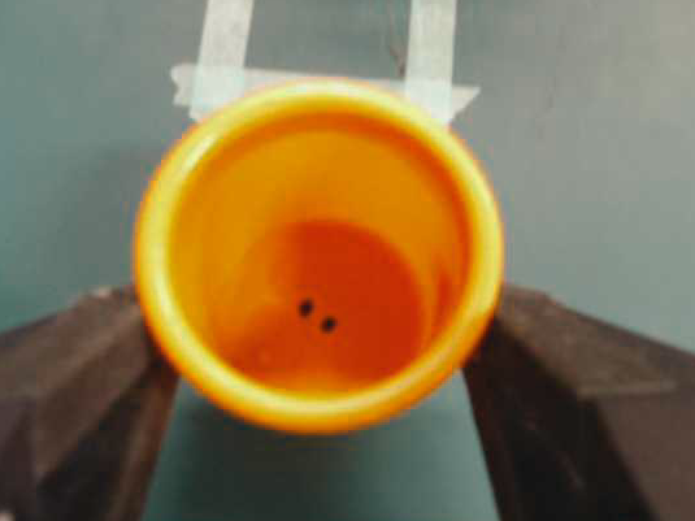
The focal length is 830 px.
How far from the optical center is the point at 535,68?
206 millimetres

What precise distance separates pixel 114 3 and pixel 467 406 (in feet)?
0.434

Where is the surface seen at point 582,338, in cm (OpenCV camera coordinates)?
(3.3, 1.1, 11.7)

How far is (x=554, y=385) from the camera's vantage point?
0.356 feet

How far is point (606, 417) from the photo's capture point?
0.097m

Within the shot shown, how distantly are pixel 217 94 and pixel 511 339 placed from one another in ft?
0.349

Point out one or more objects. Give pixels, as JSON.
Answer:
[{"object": "cup", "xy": [318, 255]}]

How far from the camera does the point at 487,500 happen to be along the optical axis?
169mm

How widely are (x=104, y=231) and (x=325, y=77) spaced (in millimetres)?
65

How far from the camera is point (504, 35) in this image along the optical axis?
0.209 m

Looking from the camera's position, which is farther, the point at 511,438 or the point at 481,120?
the point at 481,120

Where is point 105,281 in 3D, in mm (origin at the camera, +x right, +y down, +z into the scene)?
(-54, 5, 182)

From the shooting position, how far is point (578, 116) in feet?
0.661

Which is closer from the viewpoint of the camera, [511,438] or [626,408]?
[626,408]

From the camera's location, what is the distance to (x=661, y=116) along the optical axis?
0.664ft

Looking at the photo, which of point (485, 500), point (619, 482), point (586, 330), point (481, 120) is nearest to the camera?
point (619, 482)

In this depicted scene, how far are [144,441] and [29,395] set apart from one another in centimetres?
4.1

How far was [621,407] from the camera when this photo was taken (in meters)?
0.095
